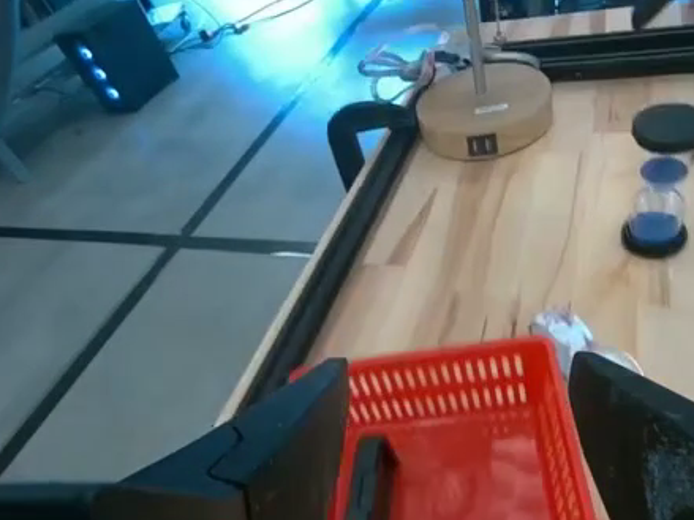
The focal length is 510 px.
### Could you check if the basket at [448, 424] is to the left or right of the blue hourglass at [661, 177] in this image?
left

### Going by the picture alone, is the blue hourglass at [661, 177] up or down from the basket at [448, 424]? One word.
up

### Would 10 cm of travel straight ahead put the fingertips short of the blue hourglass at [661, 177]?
Yep

